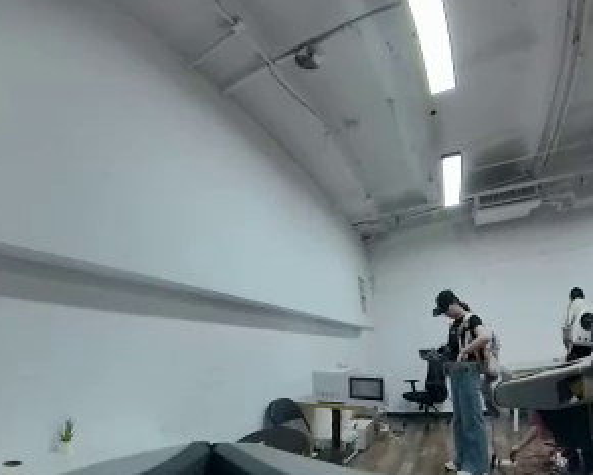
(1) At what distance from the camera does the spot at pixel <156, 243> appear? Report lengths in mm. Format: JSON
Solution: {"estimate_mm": 1301}
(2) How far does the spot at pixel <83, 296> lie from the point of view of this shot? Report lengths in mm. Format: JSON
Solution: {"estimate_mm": 1039}
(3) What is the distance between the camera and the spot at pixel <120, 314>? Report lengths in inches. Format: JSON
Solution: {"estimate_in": 46.4}
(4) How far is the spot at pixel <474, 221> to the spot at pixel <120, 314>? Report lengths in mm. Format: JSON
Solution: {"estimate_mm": 5091}
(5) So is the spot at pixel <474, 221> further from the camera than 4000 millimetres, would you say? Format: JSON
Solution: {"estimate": true}
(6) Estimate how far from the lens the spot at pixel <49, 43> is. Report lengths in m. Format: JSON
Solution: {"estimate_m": 1.017}
